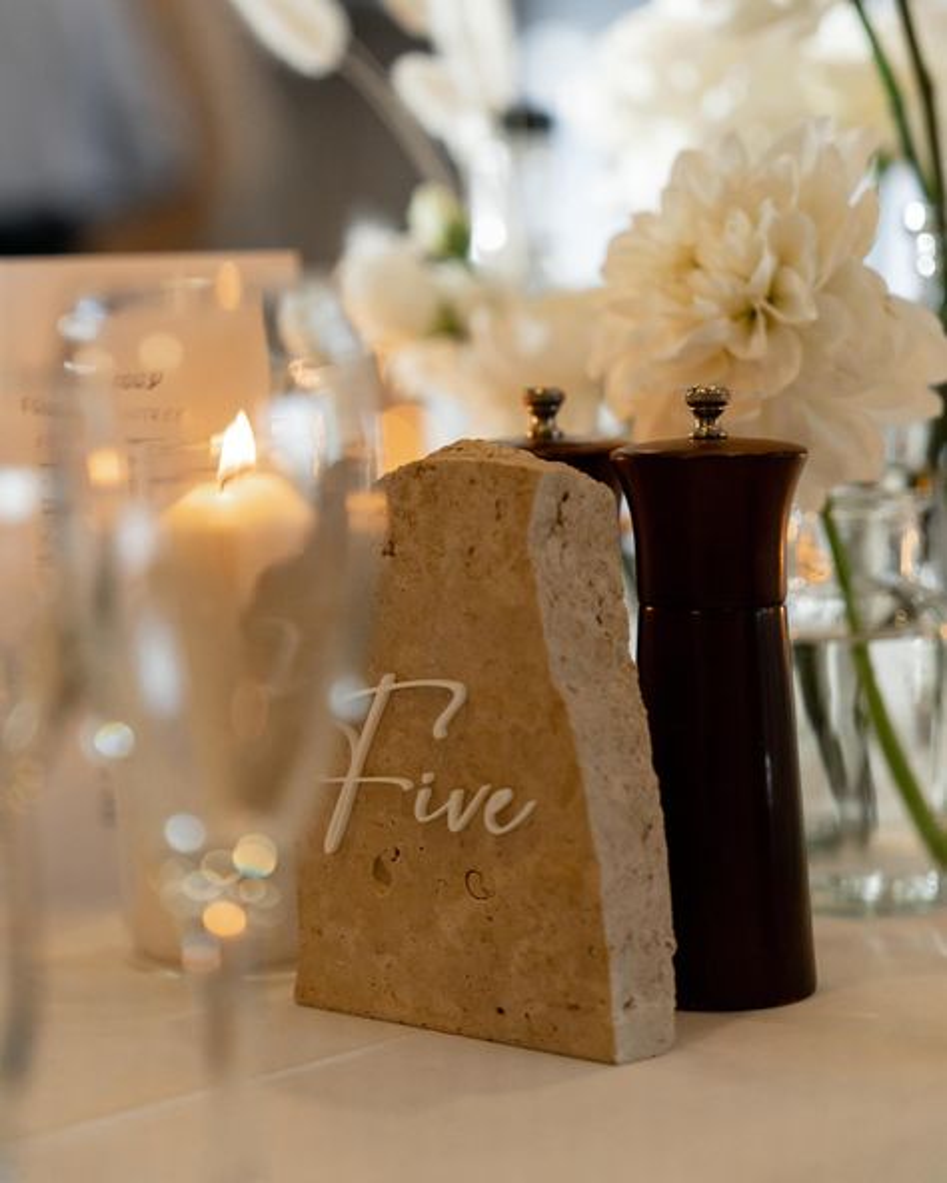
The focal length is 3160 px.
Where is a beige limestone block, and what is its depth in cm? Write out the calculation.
Pixel: (526, 736)
Endpoints: (496, 448), (508, 1042)
Size in the image = sqrt((508 - 496)**2 + (1042 - 448)**2) = 594 px
Physical size ~ 14.4 cm
Distance from the camera = focal length * physical size / size in the image = 3160 * 14.4 / 594 = 76.6 cm
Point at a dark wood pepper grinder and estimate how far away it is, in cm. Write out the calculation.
Pixel: (720, 704)
Endpoints: (696, 386), (744, 1004)
Size in the image = sqrt((744 - 696)**2 + (1004 - 386)**2) = 620 px
Physical size ~ 15.5 cm
Distance from the camera = focal length * physical size / size in the image = 3160 * 15.5 / 620 = 79.0 cm
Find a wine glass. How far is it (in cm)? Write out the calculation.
Pixel: (222, 592)
Endpoints: (222, 280), (222, 1176)
Size in the image = 1176 - 280 = 896 px
Physical size ~ 18.1 cm
Distance from the camera = focal length * physical size / size in the image = 3160 * 18.1 / 896 = 63.8 cm
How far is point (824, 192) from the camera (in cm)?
84.8
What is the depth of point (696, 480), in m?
0.78
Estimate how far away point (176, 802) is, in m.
0.63
